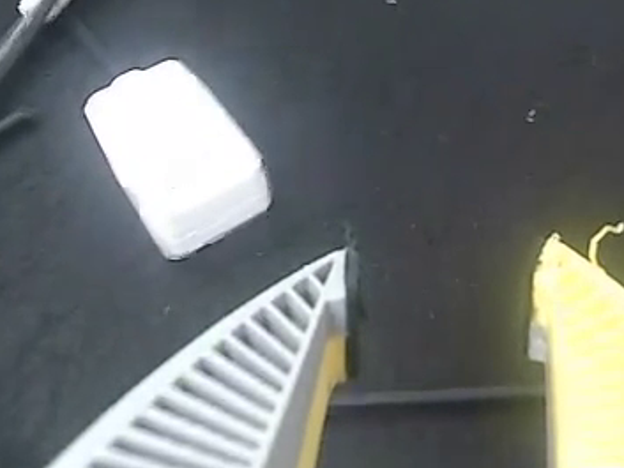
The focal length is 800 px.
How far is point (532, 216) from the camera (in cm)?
22.3
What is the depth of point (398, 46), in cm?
25.9
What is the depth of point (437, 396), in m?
0.190
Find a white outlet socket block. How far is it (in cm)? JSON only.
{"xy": [177, 158], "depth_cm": 20.0}
